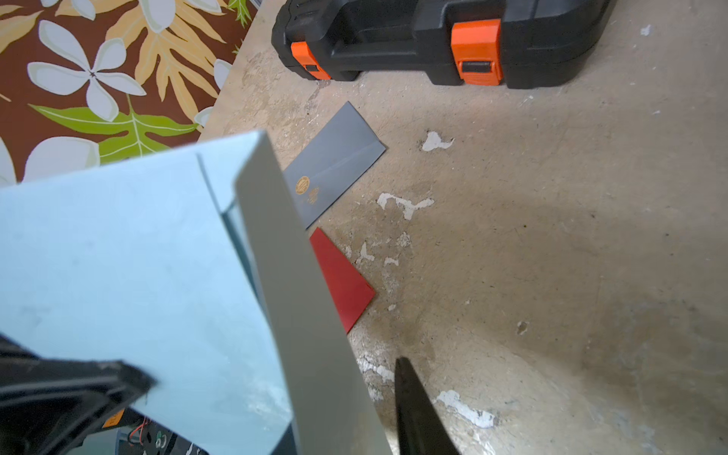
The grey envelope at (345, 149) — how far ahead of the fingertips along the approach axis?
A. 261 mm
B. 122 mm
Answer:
A
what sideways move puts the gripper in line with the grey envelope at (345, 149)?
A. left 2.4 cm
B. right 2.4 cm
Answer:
A
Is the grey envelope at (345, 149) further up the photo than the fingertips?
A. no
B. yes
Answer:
B
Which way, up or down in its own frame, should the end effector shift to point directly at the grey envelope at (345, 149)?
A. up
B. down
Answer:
A
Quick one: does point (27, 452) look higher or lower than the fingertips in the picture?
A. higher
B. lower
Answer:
B
